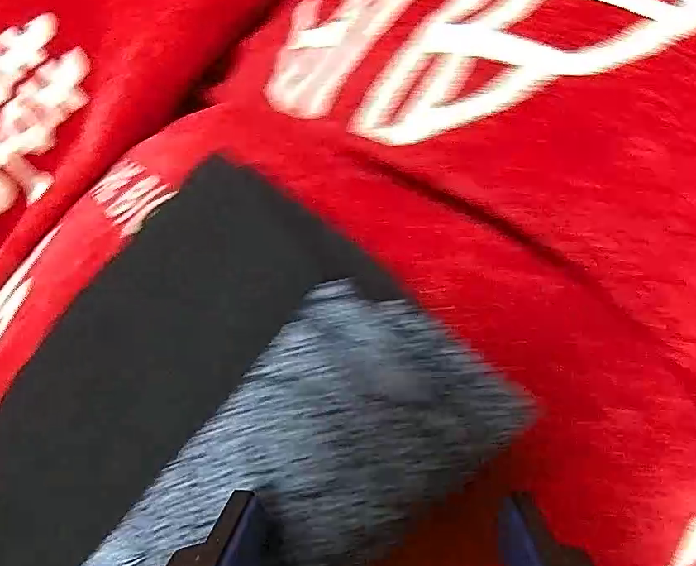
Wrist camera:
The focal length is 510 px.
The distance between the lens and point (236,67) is 40.9 centimetres.
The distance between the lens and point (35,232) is 38.1 centimetres.
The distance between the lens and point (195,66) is 41.3 centimetres.
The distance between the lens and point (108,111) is 40.5 centimetres.
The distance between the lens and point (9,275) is 37.6 centimetres.
